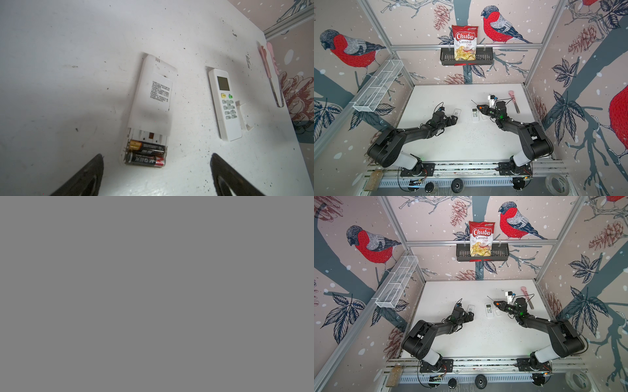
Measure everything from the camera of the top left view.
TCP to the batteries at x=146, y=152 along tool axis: 2 centimetres
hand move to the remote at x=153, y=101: left by 0 centimetres, then up by 2 centimetres, then forward by 5 centimetres
